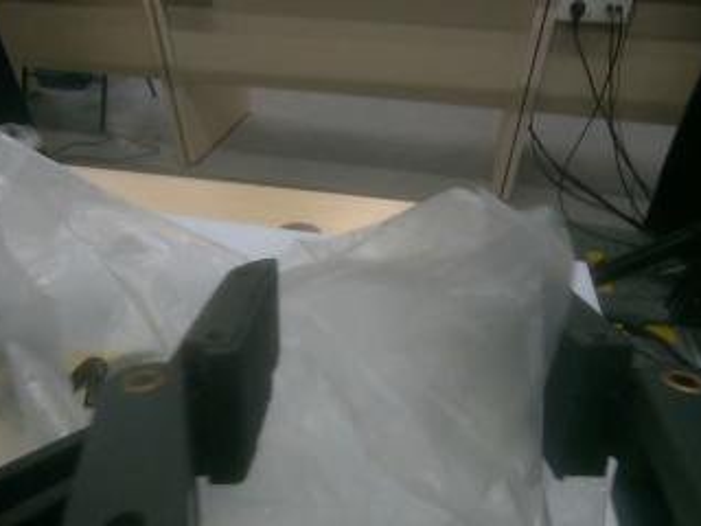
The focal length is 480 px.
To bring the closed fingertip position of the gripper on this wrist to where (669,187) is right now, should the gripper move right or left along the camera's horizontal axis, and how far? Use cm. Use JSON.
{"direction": "right", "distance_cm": 79.0}

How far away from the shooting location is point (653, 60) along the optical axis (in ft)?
4.316

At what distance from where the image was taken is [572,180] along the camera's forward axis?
5.853ft

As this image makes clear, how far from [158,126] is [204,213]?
6.206 feet

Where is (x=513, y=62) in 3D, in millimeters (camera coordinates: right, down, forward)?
(492, -605, 1437)

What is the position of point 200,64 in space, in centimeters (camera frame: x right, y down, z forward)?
(-51.6, -68.3, 162.7)

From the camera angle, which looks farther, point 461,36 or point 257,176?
point 257,176

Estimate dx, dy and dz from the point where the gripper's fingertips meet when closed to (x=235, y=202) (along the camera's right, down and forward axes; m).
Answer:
(-0.127, -0.070, 0.384)

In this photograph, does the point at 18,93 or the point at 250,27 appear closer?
the point at 18,93

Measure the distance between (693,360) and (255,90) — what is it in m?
2.211

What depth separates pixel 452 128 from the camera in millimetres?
2209

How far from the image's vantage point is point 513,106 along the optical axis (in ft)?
4.990

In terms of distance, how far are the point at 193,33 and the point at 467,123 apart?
1280 millimetres

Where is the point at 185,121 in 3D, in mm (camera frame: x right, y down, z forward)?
(-620, -530, 1773)

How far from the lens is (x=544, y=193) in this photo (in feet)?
5.741

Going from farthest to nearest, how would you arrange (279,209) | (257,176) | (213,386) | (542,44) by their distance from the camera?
1. (257,176)
2. (542,44)
3. (279,209)
4. (213,386)

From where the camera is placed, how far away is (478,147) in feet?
6.812

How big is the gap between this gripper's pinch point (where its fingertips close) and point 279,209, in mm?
390

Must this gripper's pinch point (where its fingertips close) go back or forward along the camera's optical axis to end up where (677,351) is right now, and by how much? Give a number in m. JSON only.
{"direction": "forward", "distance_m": 1.045}

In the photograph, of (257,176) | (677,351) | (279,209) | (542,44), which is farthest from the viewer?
(257,176)

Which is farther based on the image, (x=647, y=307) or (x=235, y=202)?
(x=647, y=307)

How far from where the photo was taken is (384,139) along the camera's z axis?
2.119 metres

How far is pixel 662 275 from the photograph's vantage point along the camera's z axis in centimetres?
132.3

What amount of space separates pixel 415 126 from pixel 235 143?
82.7 centimetres

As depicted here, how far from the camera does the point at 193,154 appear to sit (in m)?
1.889

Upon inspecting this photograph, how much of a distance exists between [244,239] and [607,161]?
6.135ft

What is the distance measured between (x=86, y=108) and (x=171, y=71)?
90.5cm
